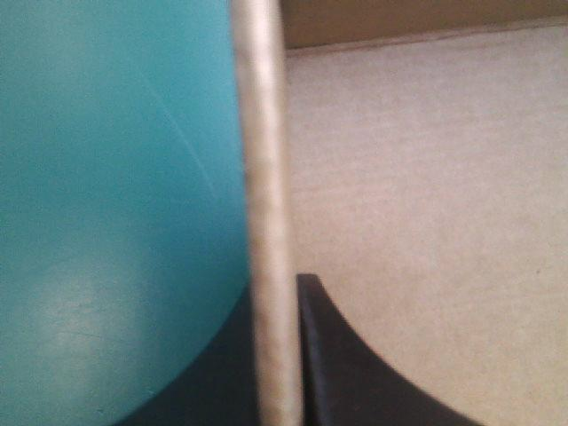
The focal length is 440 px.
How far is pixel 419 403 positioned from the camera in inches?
2.46

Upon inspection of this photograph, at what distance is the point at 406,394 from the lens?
0.065 m

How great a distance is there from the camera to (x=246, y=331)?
3.41 inches

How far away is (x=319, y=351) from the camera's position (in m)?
0.079

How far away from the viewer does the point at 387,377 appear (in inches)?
2.78

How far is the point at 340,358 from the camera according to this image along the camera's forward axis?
0.077 m

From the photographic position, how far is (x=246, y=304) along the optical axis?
9.8 cm

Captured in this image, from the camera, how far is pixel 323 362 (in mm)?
76

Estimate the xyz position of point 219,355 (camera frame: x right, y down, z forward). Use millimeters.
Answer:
(-11, 29, 79)

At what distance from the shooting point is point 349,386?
0.068 meters
